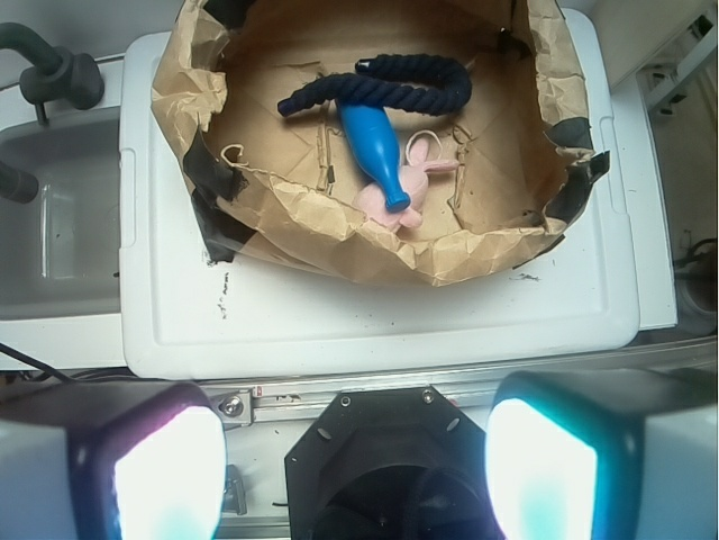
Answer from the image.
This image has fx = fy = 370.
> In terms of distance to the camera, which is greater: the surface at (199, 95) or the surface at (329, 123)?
the surface at (329, 123)
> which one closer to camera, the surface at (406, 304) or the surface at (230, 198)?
the surface at (230, 198)
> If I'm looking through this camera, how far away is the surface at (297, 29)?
~29.6 centimeters
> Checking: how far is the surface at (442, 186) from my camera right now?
~28.9 centimeters
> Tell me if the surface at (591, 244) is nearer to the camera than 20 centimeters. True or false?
false
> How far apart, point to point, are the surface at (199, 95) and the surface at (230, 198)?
~6.0 centimeters
